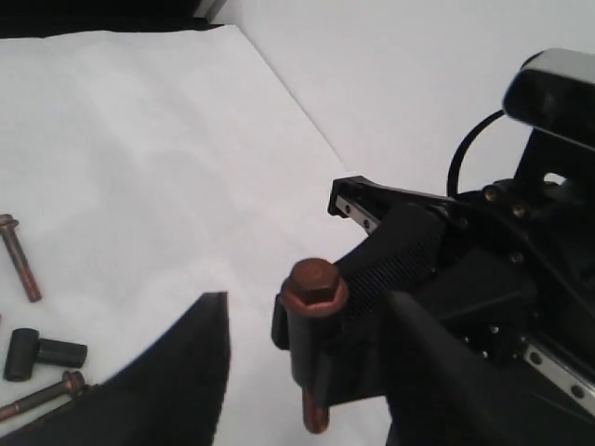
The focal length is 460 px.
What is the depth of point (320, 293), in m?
0.130
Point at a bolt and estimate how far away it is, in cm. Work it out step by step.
Position in the image: (9, 223)
Edge pixels: (5, 214), (32, 301)
Span in the image = sqrt((32 - 5)^2 + (301 - 214)^2) = 91 px
Actual span: about 7.1 cm
Distance = focal length * actual span / span in the image = 460 * 7.1 / 91 = 35.9 cm
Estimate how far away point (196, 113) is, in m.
0.591
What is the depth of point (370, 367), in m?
0.143
